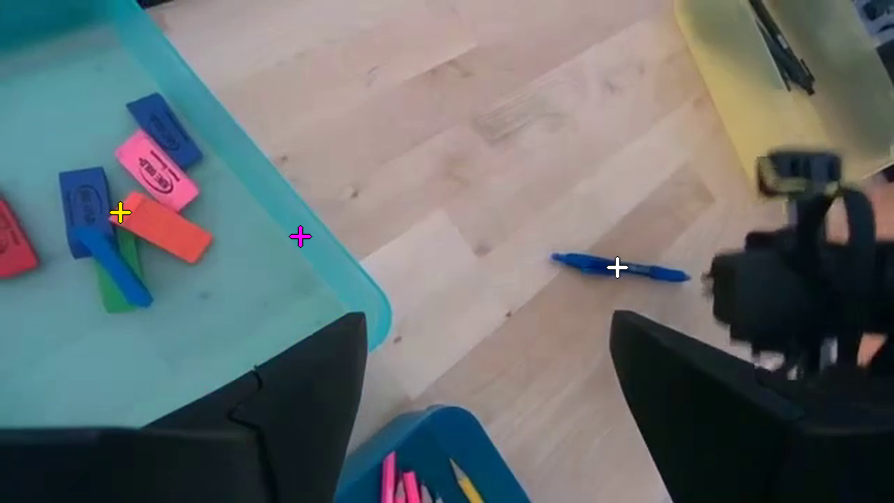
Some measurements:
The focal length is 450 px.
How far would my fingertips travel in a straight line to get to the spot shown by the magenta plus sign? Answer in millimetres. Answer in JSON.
{"value_mm": 204}
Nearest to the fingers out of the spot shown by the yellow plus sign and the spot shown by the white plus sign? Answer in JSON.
{"value": "spot shown by the yellow plus sign"}
